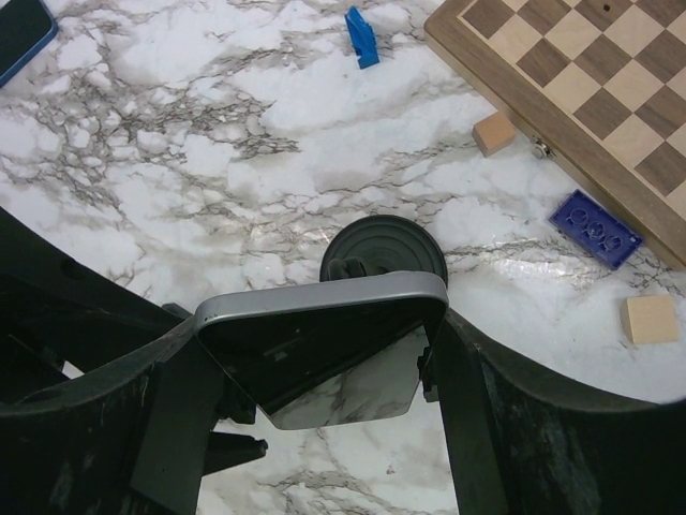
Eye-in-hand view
direction to move the blue brick at <594, 227> to reach the phone, left or right: left
Pushing the phone to the blue brick at <594, 227> moves it, in depth from the camera, farther
The way the blue brick at <594, 227> must go, vertically in the frame, to land at the phone is down.
